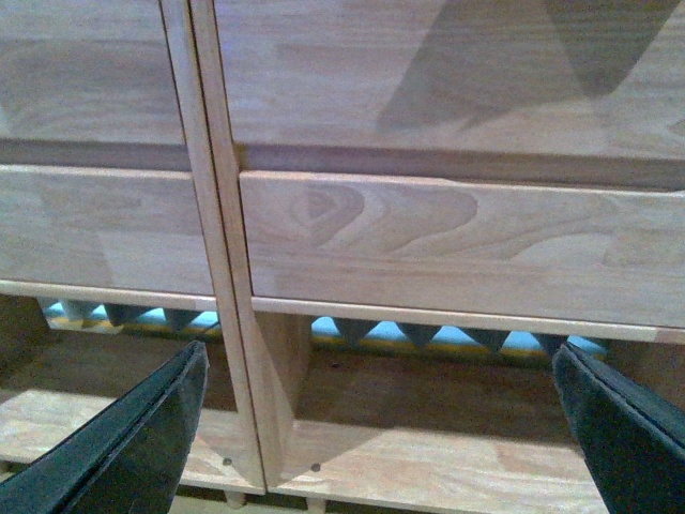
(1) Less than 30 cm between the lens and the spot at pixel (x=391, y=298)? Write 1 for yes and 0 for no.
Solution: 0
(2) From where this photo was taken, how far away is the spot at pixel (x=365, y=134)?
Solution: 34.2 cm
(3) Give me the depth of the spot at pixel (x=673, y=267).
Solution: 37.2 cm
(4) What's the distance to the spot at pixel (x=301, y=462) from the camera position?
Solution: 65.9 cm
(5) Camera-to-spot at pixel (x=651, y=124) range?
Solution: 31.4 cm
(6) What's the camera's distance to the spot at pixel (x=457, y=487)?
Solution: 62.9 cm
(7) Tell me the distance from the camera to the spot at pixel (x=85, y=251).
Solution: 44.5 cm
